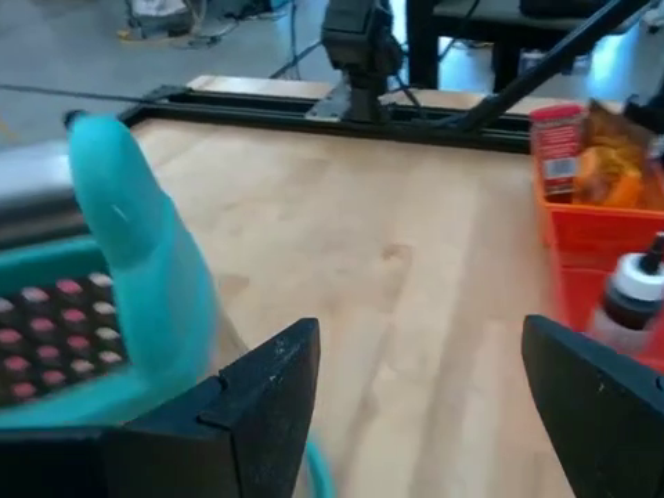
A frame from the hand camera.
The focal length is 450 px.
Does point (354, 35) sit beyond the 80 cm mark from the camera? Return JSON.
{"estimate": false}
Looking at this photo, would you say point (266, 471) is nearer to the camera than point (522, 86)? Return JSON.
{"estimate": true}
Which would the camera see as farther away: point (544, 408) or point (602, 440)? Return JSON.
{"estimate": "point (544, 408)"}
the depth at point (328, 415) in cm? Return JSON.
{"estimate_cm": 30.9}
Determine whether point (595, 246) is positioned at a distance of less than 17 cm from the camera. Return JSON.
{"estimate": false}
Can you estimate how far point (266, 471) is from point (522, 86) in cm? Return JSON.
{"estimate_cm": 52.3}
